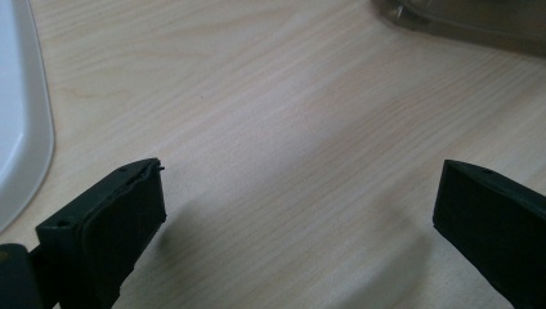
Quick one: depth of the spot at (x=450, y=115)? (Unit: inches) It's roughly 5.0 in from the lens.
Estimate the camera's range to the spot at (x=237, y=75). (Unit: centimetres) The spot at (x=237, y=75) sits about 13.3 cm away.
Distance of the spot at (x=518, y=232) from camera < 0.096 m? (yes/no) yes
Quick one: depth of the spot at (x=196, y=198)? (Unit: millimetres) I'd say 107 mm.
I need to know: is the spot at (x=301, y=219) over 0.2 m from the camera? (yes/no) no
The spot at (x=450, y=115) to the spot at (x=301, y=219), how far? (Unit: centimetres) Looks like 8.4 cm.
